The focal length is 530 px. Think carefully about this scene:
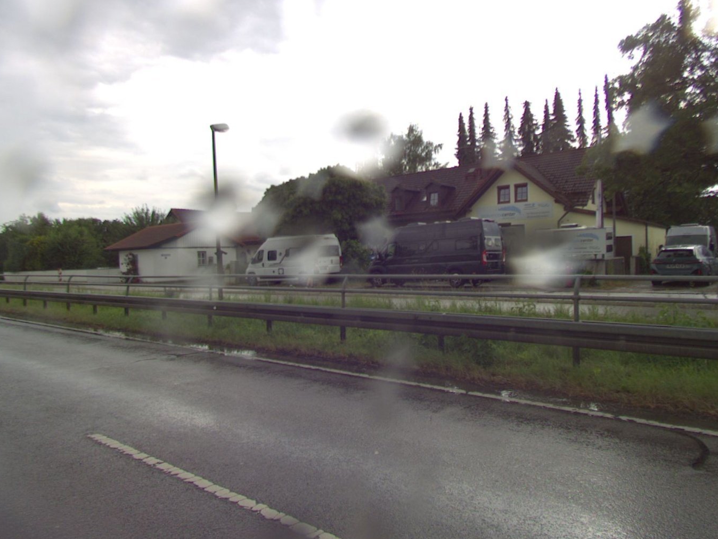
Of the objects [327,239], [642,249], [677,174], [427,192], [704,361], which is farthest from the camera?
[427,192]

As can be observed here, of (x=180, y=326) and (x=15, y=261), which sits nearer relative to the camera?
(x=180, y=326)

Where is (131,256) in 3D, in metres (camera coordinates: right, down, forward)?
(-18.62, -1.02, 43.04)

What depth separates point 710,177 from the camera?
20.6 m

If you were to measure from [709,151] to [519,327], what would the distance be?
1483cm

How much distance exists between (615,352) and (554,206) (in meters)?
26.8

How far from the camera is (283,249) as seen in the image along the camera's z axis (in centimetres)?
2798

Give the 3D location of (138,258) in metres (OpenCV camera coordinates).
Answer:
(-17.69, -0.86, 42.32)

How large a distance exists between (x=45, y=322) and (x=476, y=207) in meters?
26.5

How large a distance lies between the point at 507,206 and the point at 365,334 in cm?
2607

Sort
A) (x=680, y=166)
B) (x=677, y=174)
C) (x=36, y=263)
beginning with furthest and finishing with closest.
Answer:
(x=36, y=263), (x=677, y=174), (x=680, y=166)

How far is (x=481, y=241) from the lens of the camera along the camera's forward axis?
2133cm

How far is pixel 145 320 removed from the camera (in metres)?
13.5

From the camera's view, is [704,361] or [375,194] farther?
[375,194]

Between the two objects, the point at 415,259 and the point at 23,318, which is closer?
the point at 23,318

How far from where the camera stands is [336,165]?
3274cm

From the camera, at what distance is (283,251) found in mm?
27928

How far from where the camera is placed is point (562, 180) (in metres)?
33.8

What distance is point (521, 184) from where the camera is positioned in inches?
1319

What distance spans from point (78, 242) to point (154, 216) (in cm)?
683

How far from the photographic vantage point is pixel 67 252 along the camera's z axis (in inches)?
1801

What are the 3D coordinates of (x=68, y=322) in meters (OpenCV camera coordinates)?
(-8.23, 1.46, 14.93)

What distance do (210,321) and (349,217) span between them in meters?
20.5
